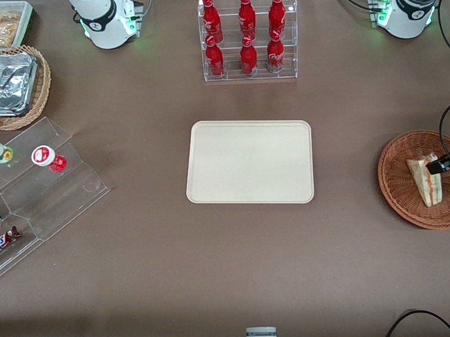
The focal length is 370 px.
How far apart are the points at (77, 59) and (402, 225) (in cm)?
119.3
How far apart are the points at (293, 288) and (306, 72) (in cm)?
67.5
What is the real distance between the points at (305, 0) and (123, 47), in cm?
67.5
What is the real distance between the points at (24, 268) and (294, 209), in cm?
77.8
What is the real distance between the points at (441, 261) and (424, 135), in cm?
35.4
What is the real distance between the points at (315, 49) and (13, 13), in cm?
109.5
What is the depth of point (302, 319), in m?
0.953
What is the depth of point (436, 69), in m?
1.213
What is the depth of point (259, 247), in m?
1.024
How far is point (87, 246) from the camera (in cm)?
104.6
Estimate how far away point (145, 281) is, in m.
1.002
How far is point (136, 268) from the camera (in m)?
1.015
